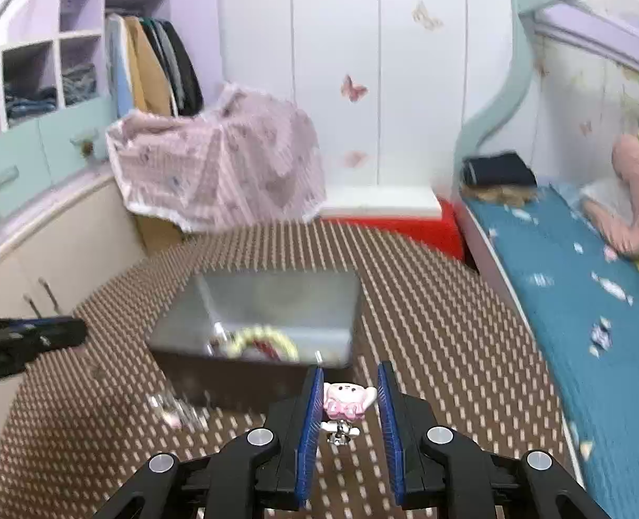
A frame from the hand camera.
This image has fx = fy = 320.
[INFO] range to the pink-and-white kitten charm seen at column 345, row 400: 11.2 cm
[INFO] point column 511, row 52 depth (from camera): 111.9 cm
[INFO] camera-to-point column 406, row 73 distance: 130.6 cm
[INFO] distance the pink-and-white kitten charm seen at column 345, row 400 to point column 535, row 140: 173.7 cm
